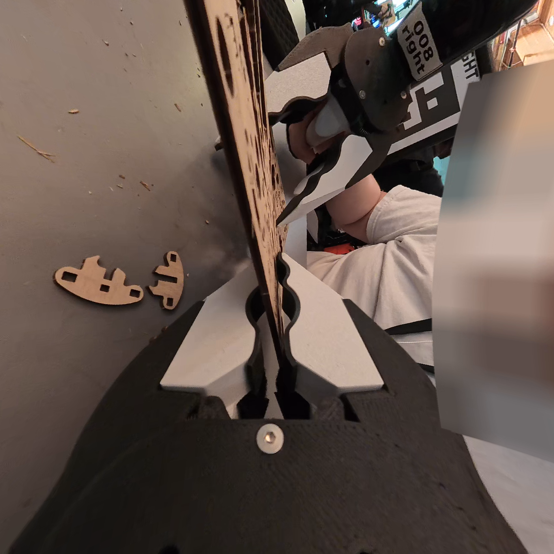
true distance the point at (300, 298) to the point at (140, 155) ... 4 inches
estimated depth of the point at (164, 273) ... 5 inches
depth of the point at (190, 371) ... 3 inches
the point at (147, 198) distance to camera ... 5 inches
